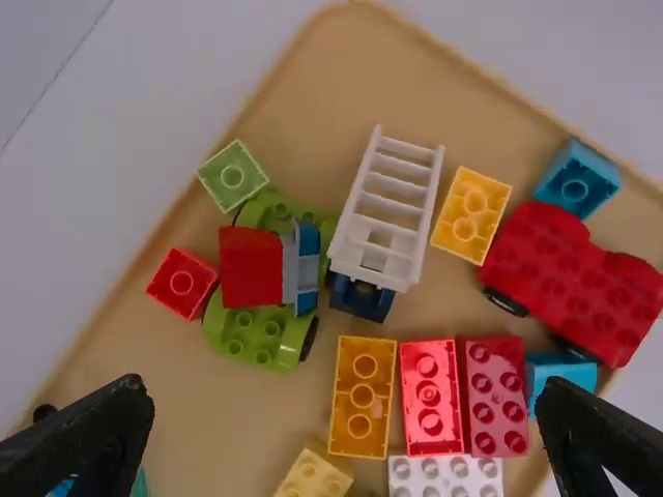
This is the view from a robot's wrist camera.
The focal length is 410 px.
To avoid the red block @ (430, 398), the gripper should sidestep left.
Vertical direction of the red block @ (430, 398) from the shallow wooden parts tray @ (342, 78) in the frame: down
